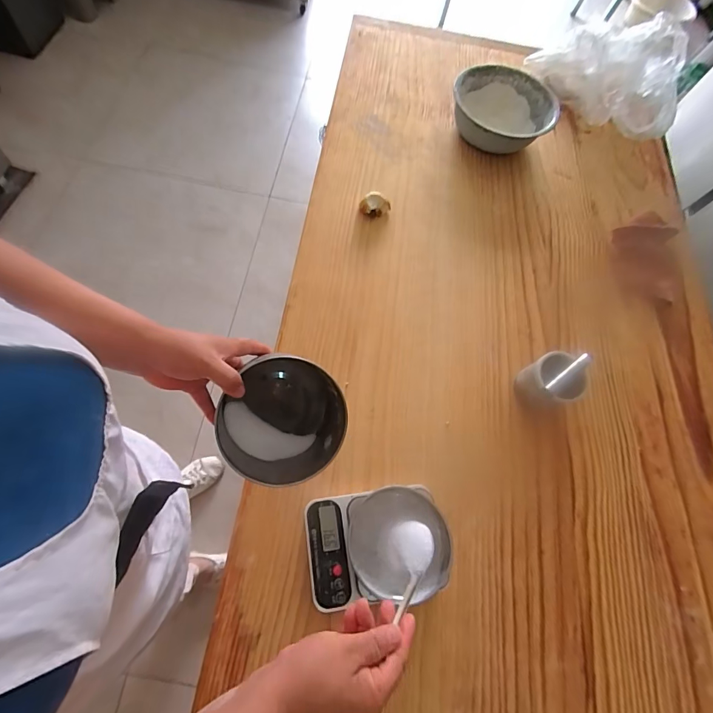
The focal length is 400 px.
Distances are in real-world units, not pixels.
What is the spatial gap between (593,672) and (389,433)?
0.380 meters

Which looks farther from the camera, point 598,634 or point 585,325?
point 585,325

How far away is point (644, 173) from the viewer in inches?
34.06

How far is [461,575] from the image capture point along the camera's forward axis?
1.839ft

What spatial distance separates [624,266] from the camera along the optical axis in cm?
75.7

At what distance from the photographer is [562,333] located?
0.709 m

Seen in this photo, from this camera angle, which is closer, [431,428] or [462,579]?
[462,579]

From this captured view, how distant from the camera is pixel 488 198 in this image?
31.16 inches

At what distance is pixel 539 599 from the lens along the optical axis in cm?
56.7

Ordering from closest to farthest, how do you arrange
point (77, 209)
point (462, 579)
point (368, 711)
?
1. point (368, 711)
2. point (462, 579)
3. point (77, 209)

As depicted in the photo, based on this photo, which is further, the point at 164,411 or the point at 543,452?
the point at 164,411

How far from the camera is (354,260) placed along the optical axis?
0.703 meters

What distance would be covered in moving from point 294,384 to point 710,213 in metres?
2.026

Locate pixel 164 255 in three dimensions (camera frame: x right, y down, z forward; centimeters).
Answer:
(-75.9, -40.2, 149.4)

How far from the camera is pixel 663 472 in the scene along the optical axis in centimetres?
65.1

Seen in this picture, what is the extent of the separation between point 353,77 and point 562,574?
41.26 inches

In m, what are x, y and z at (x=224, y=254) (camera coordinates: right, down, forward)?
(-0.503, -0.392, 1.455)

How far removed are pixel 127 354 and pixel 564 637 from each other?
628 mm

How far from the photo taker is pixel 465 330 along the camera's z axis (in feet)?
2.228

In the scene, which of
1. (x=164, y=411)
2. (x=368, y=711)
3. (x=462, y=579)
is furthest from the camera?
(x=164, y=411)

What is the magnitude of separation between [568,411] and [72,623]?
658 millimetres

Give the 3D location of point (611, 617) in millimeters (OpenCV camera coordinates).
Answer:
(330, 338, 580)

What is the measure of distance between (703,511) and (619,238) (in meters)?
0.469
